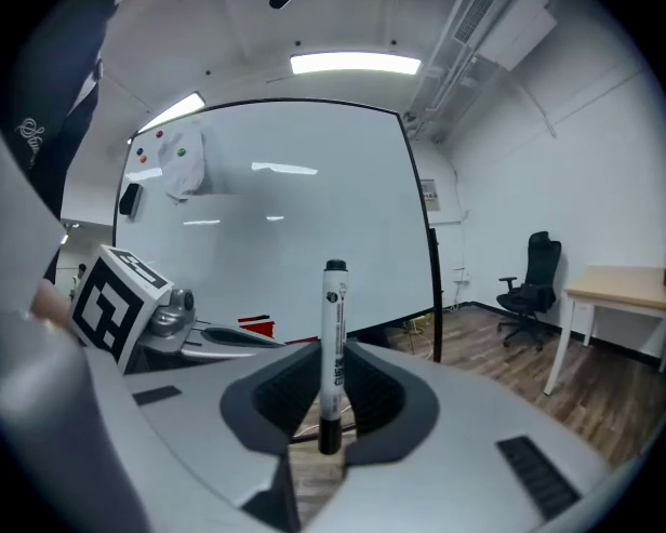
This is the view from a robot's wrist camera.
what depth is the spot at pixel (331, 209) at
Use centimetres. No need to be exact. ~50 centimetres
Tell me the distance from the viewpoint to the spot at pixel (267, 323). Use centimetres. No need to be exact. ~46 centimetres
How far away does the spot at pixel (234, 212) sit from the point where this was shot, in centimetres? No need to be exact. ~43 centimetres
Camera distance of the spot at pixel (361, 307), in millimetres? ~522 millimetres
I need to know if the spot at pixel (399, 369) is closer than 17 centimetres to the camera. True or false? true
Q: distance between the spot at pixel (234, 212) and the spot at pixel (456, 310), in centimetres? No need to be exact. ~319 centimetres
